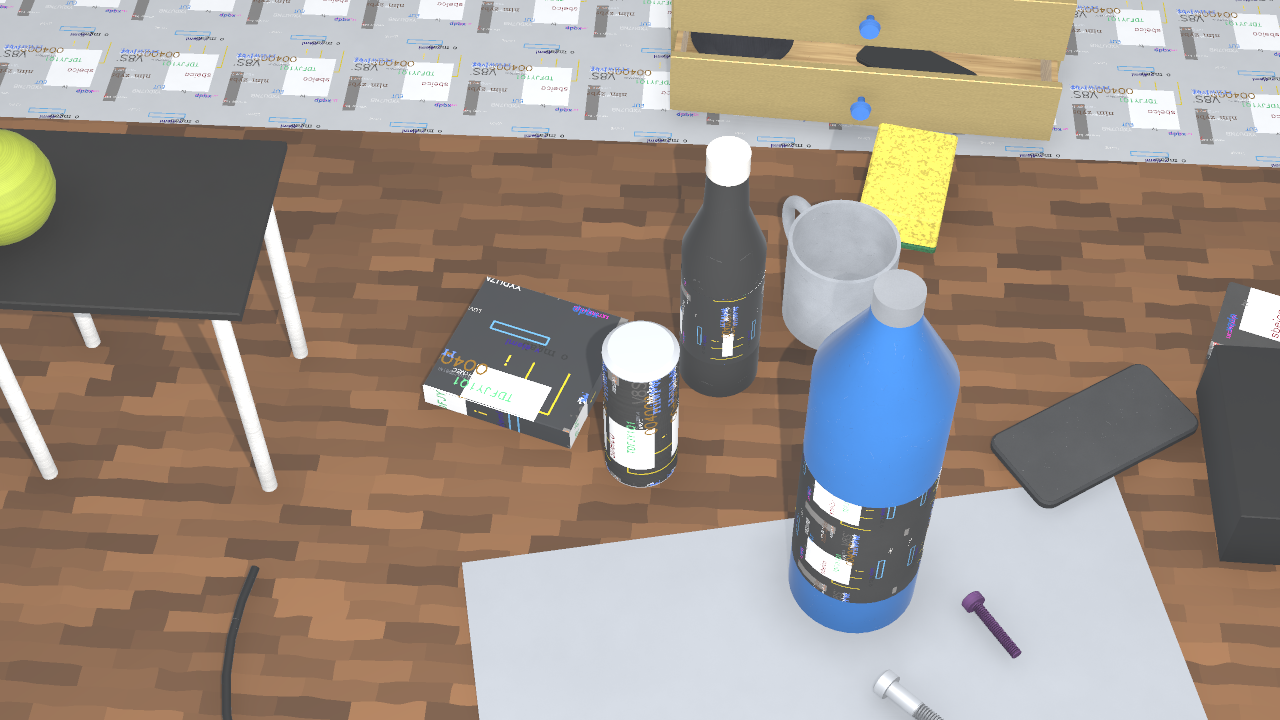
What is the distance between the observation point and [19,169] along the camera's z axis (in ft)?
3.678

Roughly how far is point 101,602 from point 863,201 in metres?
0.650

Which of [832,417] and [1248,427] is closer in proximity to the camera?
[832,417]

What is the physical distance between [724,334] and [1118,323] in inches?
12.91

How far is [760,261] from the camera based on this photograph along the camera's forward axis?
1.254 metres

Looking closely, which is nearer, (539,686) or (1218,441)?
(539,686)

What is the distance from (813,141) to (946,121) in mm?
178

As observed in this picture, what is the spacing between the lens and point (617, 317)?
1375mm

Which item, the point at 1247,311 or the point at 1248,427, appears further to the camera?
the point at 1247,311

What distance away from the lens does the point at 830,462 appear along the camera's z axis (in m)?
1.089

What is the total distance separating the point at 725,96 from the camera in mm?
2401

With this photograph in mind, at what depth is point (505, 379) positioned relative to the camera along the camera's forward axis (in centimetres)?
133.9

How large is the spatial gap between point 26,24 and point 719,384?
161.1 cm

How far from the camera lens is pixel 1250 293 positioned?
1.414 m

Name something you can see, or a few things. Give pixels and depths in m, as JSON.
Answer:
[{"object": "sponge", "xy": [911, 182], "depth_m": 1.438}, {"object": "card", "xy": [1247, 319], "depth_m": 1.398}]

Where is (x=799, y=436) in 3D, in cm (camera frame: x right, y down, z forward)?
(11.8, 5.7, 133.2)

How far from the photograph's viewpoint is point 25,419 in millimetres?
1254

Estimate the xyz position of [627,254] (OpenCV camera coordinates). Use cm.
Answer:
(-1.0, -8.5, 144.3)
